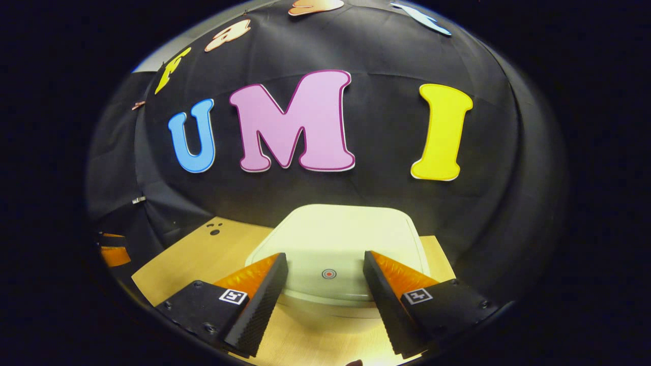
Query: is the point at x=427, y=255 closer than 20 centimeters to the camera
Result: no
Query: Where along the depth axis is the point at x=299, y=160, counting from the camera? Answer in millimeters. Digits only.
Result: 425
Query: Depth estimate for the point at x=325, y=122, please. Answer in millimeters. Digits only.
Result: 359
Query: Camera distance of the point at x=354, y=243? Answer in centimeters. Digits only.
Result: 18.6
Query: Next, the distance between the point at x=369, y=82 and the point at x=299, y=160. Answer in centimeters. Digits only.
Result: 28.9
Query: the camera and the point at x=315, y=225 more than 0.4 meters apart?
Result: no
